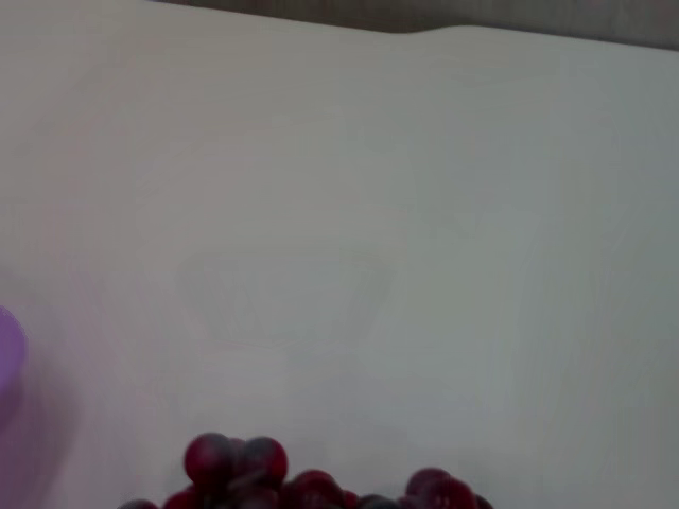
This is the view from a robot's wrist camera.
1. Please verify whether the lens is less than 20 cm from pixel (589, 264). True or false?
false
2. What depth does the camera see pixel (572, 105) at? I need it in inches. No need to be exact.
17 in
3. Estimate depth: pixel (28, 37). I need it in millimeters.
517 mm
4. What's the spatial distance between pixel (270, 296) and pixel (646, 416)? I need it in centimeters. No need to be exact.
18 cm
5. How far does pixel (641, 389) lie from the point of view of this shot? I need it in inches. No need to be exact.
11 in
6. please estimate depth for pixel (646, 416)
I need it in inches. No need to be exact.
11 in
